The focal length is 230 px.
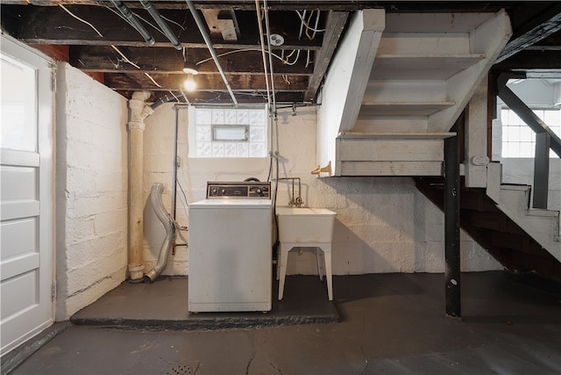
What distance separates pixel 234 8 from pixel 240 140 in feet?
4.88

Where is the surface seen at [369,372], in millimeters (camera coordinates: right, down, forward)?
(496, 1030, 1261)

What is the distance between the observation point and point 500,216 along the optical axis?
1.95 metres

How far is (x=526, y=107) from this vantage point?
1.77m

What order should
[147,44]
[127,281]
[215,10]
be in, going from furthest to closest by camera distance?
[127,281], [147,44], [215,10]

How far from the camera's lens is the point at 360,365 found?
4.29ft

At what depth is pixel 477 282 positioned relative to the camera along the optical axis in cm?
235

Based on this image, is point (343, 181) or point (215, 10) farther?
point (343, 181)

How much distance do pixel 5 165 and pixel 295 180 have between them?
2.17m

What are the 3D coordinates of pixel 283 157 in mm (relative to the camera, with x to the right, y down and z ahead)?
(34, -333, 2529)

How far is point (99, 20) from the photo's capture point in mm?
1442

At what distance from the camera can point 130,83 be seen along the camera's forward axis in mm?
2168

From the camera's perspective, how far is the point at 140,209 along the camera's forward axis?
2.35m

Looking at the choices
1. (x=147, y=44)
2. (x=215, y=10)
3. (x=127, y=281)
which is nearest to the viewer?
(x=215, y=10)

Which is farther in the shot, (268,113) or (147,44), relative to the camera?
(268,113)

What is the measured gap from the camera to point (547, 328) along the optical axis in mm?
1610

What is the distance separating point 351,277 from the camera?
2.46 metres

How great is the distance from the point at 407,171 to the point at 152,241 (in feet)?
8.39

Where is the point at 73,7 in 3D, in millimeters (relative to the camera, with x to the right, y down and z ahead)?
(-1292, -1120, 1411)

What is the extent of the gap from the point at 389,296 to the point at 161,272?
2.31 metres

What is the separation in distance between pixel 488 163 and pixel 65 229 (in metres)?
3.20

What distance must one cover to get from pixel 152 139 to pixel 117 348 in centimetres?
189

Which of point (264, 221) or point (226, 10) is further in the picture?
point (264, 221)
